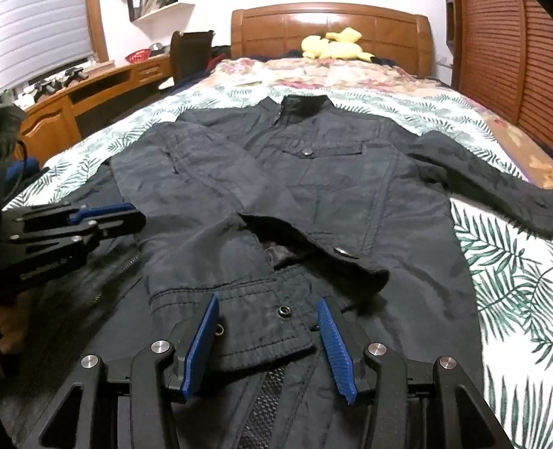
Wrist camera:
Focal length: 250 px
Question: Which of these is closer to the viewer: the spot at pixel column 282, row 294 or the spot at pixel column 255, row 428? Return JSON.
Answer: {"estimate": "spot at pixel column 255, row 428"}

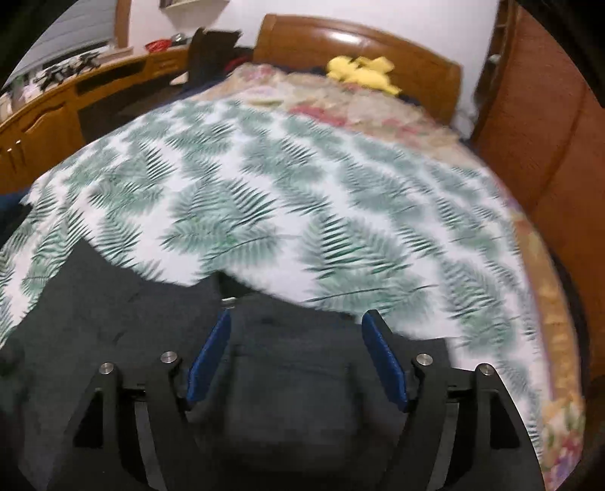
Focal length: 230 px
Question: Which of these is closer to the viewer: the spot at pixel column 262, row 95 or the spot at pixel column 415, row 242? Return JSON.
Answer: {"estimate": "spot at pixel column 415, row 242"}

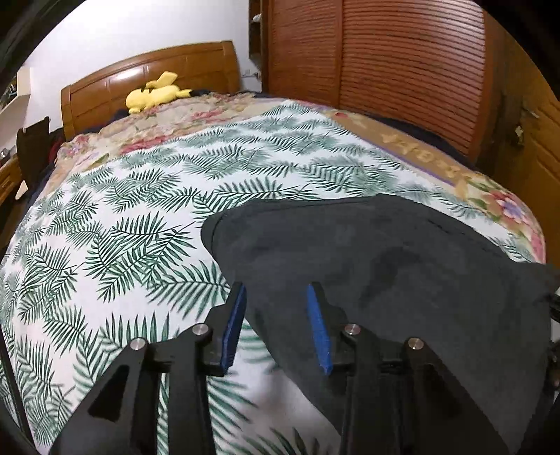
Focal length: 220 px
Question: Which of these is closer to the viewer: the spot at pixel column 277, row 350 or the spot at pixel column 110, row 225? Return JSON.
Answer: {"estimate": "spot at pixel column 277, row 350"}

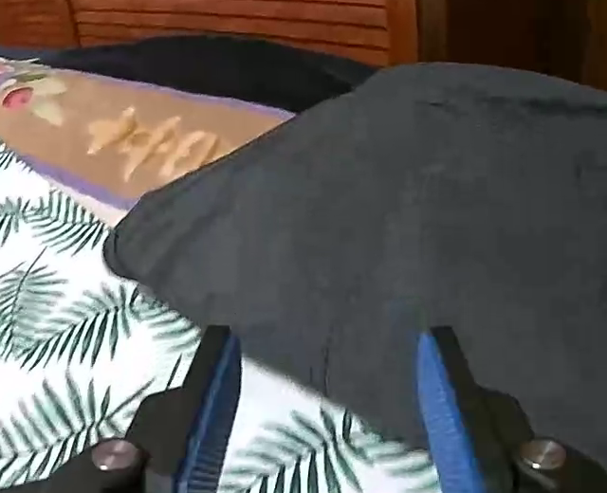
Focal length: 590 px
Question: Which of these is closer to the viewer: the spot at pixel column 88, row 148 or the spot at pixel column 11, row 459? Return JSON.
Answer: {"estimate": "spot at pixel column 11, row 459"}

